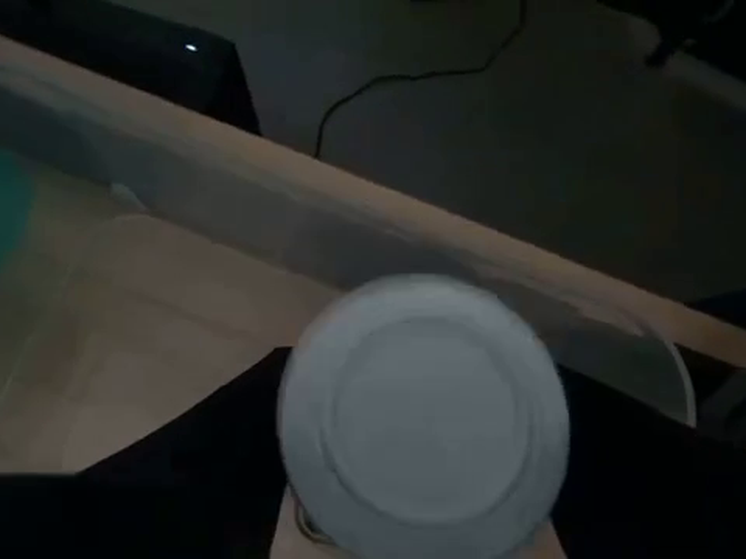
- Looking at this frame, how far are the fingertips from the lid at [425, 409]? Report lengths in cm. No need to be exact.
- Around 4 cm to the lid at [425, 409].
